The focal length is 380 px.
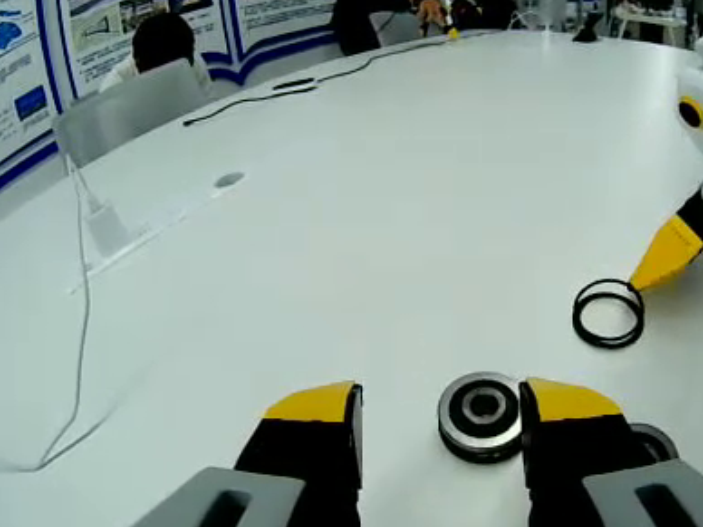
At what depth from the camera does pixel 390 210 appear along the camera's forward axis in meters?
0.33

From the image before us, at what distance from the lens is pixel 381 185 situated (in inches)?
14.81

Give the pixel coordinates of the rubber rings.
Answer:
[609, 312]

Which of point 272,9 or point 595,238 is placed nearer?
point 595,238

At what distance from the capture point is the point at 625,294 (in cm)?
19.8

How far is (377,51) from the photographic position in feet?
3.90

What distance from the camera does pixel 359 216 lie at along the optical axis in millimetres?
339

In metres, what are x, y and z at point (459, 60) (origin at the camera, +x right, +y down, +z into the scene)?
(0.259, -0.515, 0.845)

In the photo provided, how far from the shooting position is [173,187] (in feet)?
1.62

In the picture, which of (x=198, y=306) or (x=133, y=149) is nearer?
(x=198, y=306)

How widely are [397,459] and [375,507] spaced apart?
0.090 feet

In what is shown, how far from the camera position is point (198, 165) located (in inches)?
21.40

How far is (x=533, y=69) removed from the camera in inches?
27.06

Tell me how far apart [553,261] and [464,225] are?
0.08 m

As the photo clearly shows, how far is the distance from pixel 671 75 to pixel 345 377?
3.123 ft

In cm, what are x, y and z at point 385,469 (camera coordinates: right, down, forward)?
(1.1, 9.8, 16.2)

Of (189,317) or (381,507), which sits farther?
(189,317)

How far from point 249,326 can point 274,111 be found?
0.58 meters
